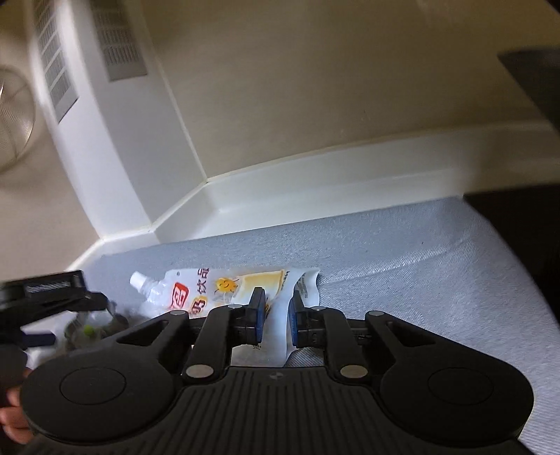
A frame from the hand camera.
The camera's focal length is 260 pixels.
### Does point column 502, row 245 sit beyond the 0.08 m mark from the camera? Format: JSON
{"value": true}

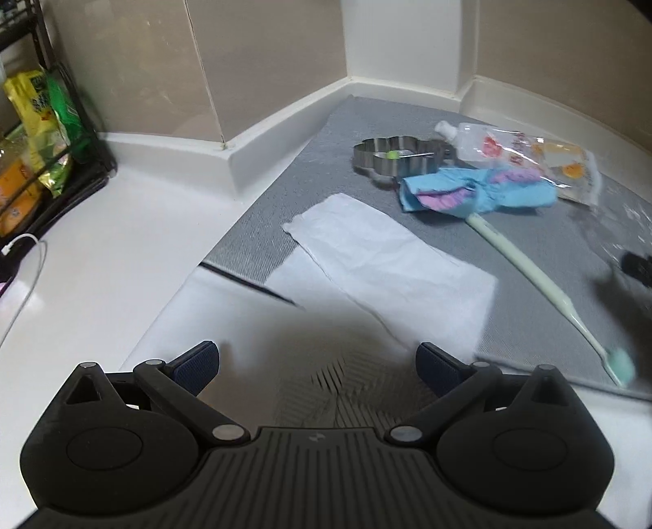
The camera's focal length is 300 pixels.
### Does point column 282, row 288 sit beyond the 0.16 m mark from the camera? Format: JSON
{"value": true}

